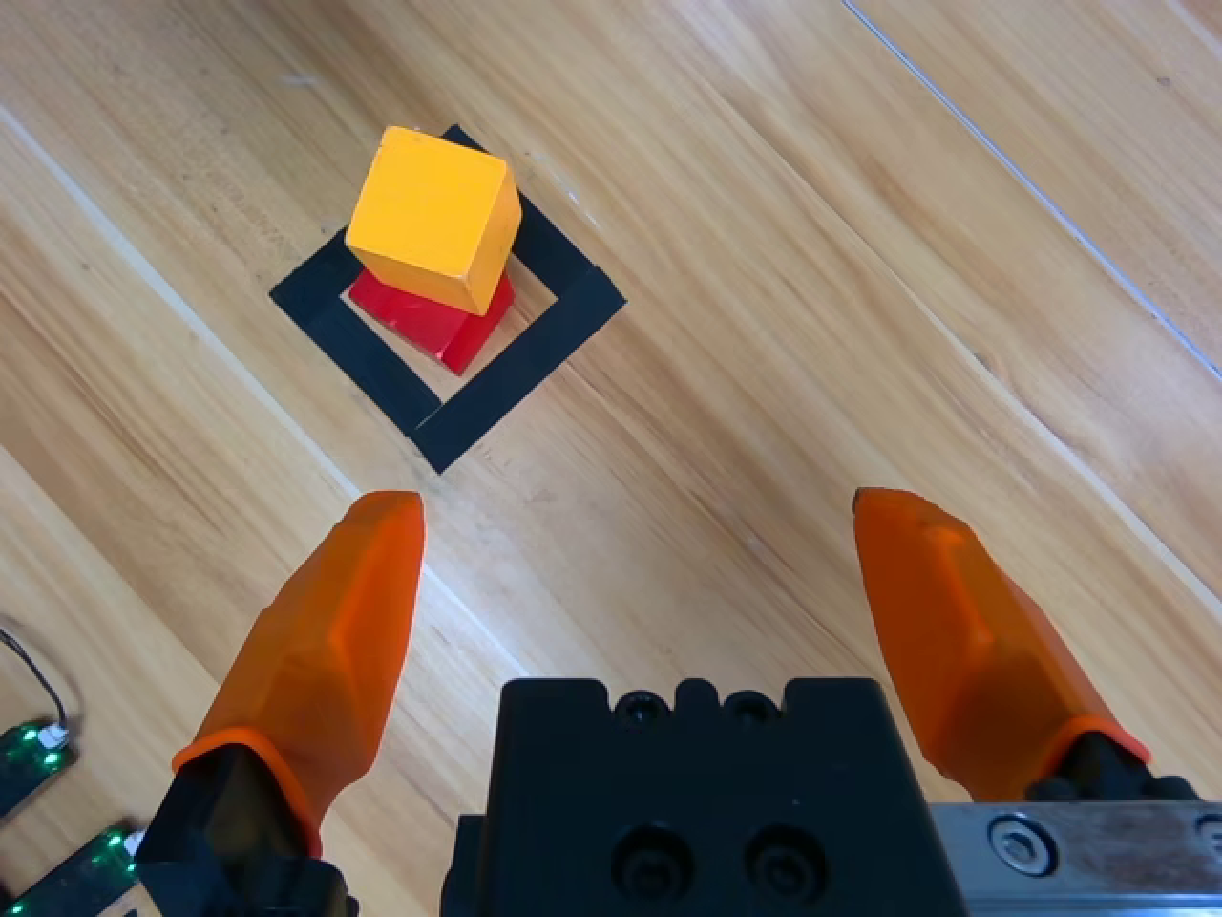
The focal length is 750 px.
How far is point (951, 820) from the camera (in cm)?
7.7
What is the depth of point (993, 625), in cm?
10.4
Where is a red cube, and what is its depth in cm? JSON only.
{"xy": [436, 316], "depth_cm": 26.0}
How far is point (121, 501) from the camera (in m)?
0.296
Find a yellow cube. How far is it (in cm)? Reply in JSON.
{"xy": [434, 214], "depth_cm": 22.1}
